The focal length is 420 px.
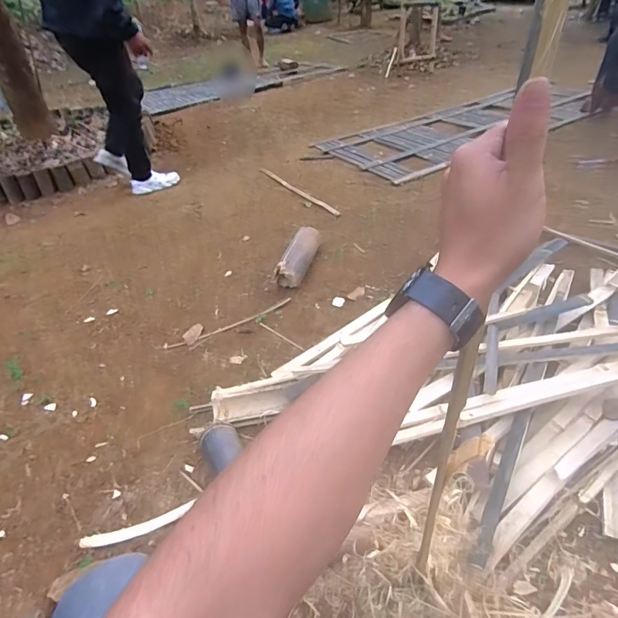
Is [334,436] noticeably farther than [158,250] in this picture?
No

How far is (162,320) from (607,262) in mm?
1631

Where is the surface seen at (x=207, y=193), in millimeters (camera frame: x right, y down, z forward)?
(-580, -660, 2372)

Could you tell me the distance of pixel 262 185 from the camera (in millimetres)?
2373

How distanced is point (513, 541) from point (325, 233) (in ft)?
4.408

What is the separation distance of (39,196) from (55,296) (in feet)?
3.945

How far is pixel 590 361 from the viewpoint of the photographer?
1.076 m

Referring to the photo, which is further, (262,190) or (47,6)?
(262,190)

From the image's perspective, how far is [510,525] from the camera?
0.812m

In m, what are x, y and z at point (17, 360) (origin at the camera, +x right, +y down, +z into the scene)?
(-0.947, 0.168, 1.352)

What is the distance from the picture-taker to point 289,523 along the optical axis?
21.3 cm

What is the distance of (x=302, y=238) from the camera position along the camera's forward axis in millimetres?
1644

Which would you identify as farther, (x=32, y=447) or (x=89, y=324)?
(x=89, y=324)

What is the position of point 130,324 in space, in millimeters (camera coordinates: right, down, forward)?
(-632, 53, 1476)

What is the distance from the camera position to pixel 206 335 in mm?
1395

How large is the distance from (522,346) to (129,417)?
108.8cm

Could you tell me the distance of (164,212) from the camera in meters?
2.233

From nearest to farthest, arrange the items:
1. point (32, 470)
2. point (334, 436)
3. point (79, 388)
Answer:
point (334, 436) < point (32, 470) < point (79, 388)

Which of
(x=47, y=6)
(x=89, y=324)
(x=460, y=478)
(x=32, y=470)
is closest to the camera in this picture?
(x=460, y=478)

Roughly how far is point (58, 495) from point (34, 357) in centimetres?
56.2

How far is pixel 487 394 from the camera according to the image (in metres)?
0.962

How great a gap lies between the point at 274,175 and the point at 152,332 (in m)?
1.385

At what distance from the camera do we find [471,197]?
265 mm
